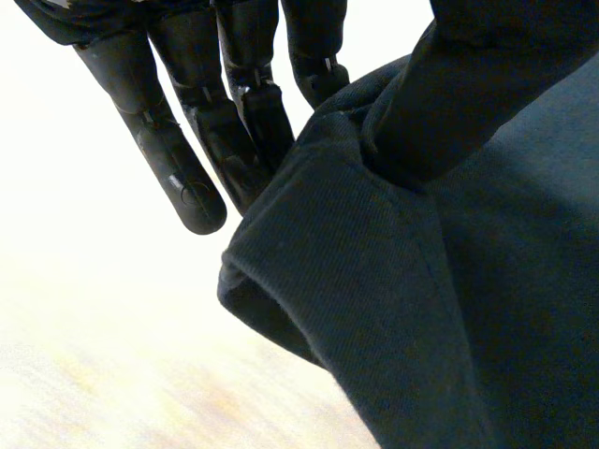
Operator: hey which is further back, pixel [102, 344] or pixel [348, 22]
Robot: pixel [348, 22]
Operator: Check: pixel [187, 377] nearer than 1 m to camera?
Robot: yes
Operator: If I drew a straight line from pixel [348, 22] to pixel [65, 413], how long would it be?
Robot: 0.826 m
